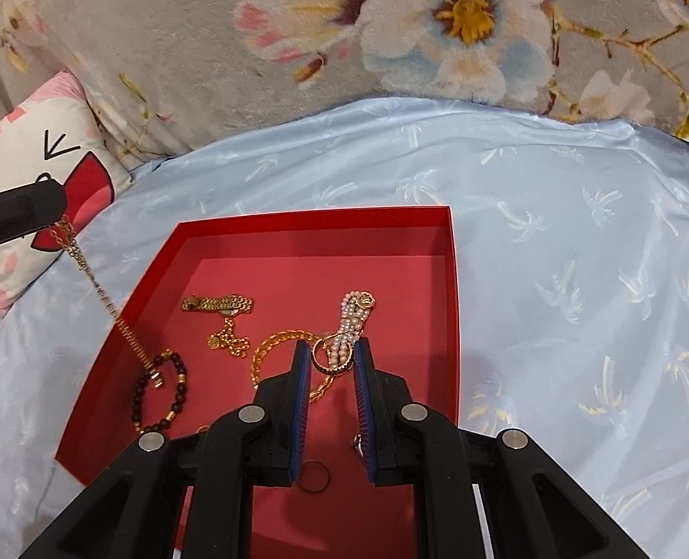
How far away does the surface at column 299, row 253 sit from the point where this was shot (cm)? 28.4
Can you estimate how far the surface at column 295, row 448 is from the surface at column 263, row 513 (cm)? 13.2
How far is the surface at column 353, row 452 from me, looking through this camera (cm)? 17.3
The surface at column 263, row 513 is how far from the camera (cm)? 15.5
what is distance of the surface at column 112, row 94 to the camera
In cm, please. 38.9
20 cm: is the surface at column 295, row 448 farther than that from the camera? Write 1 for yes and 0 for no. 0
